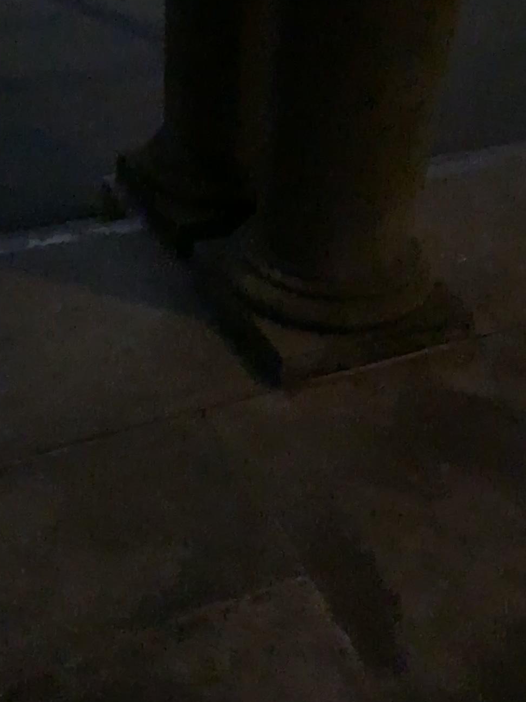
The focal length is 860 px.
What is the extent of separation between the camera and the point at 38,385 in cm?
205

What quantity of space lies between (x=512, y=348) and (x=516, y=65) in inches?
120

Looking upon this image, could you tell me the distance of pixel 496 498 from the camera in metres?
1.89

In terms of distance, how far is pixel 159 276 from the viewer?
250cm

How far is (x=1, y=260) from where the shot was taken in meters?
2.51

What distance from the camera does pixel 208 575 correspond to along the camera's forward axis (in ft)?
5.46

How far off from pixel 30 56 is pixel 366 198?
10.1 ft

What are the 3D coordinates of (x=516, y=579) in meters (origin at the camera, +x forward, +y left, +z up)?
(1.72, -0.49, -0.44)

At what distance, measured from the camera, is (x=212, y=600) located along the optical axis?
162cm

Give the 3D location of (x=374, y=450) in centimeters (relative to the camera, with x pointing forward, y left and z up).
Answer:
(197, -25, -22)

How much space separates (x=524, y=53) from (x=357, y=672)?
4.38 meters

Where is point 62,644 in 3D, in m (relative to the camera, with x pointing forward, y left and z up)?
(1.52, 0.35, -0.52)

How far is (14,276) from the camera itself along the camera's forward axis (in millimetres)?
2438

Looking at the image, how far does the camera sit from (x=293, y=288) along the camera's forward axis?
2140 millimetres

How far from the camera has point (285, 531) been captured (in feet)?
5.80

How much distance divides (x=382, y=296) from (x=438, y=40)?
641 millimetres

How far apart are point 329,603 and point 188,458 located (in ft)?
1.51
